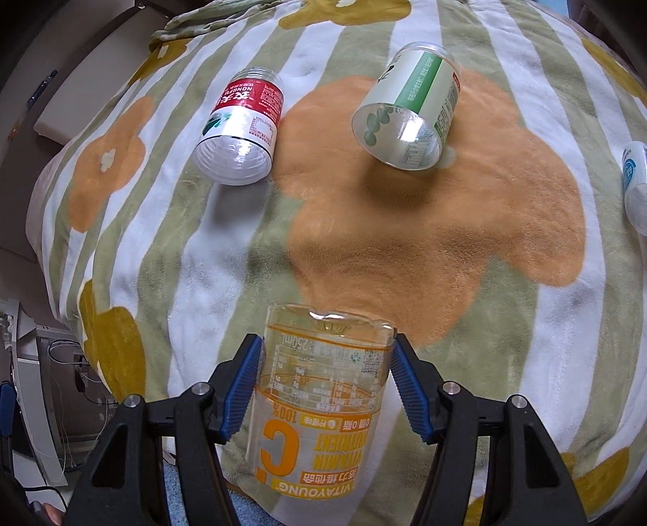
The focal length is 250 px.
Calculate the distance from point (276,144) to point (256,289). [millimetres] Roughly is fine. Tell me briefly.
Best guess: 131 mm.
Of the green-label cup near (409,109) and the flowered blanket near (404,251), which lies nearer to the camera? Answer in a sentence.
The green-label cup is closer.
If I drew a straight line from the green-label cup near (409,109) to the red-label cup near (242,125), how long would it be? [millimetres] Roughly is fine. Tell me briefly.
115 mm or so.
Looking at this photo, what's the depth of the red-label cup near (242,125)? [millimetres] Roughly is fine. Answer in a sentence.
The depth is 150 mm.
Is point (520,165) nearer to the camera than point (276,144), or the other way round? Answer in a sentence.
Point (520,165) is nearer.
